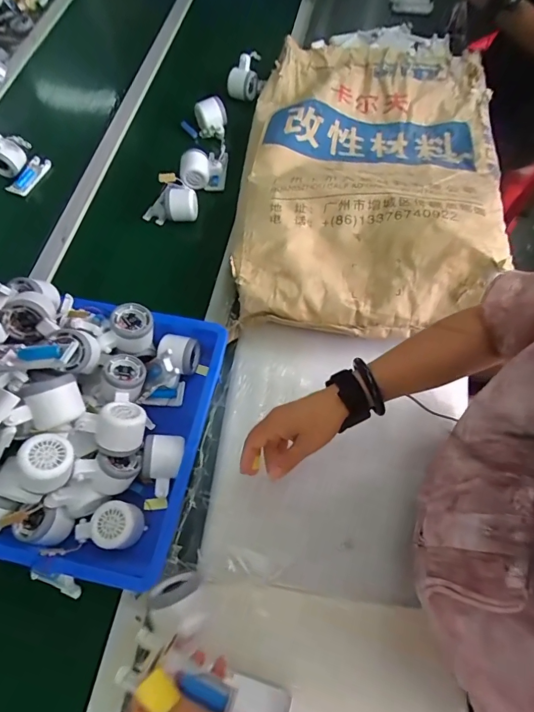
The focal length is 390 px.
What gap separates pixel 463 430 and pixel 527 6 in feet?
3.760

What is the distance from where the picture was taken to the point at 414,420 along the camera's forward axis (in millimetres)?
575

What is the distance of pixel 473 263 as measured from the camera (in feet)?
1.929

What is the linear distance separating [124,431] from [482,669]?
42.4cm

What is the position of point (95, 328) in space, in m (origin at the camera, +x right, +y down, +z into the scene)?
(-0.240, -0.038, 0.549)

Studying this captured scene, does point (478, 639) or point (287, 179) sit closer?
point (478, 639)

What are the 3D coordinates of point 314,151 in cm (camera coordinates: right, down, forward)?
(9.3, -39.7, 77.4)

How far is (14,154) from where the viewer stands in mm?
818

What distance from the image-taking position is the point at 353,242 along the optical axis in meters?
0.638

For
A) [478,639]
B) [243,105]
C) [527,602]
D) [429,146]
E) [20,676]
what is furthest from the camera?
[243,105]

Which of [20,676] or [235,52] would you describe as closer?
[20,676]

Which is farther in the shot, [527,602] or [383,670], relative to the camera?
[383,670]

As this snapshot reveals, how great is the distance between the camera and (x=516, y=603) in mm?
241

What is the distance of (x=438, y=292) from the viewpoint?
597mm

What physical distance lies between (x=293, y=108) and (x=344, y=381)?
0.642m

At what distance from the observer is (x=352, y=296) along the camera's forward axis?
0.616 metres

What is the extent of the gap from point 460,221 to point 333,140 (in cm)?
32.7

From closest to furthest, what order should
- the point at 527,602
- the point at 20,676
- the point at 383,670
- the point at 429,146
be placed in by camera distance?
the point at 527,602 < the point at 383,670 < the point at 20,676 < the point at 429,146

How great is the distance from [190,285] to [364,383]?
409mm

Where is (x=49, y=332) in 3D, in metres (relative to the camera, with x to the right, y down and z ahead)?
(-0.284, -0.031, 0.512)

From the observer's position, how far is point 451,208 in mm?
626

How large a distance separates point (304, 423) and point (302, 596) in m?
0.251

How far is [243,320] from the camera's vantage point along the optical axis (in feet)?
2.051
